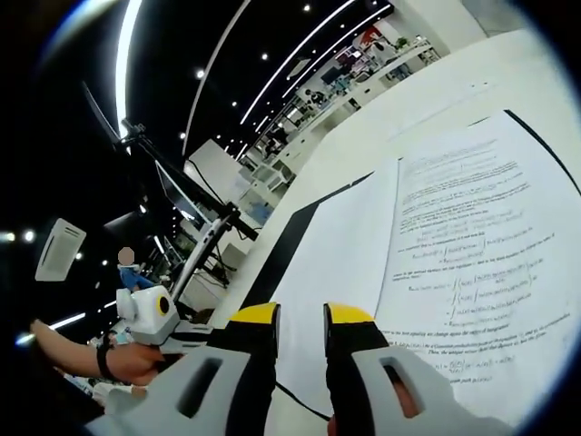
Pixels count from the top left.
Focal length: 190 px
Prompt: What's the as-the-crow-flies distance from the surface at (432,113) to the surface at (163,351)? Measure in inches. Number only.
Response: 21.8

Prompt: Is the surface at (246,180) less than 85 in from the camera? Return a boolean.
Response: false

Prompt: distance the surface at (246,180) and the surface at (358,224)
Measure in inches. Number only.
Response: 145.6

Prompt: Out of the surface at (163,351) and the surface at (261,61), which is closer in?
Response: surface at (163,351)

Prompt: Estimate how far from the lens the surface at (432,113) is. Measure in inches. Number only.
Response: 9.7

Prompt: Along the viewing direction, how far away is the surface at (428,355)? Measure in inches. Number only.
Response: 2.8

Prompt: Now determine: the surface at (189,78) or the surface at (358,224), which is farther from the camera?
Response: surface at (189,78)

